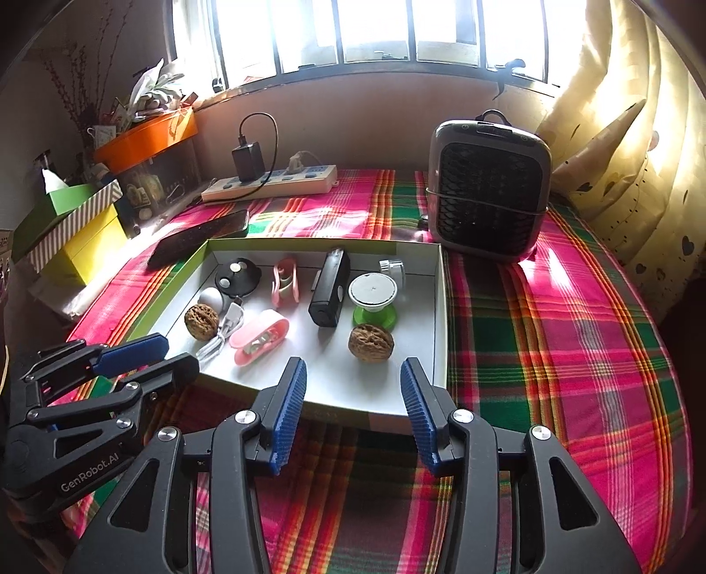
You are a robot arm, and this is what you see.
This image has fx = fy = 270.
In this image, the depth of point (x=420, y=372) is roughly 105mm.
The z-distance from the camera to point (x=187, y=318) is 189mm.
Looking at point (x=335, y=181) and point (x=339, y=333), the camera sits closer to point (x=339, y=333).
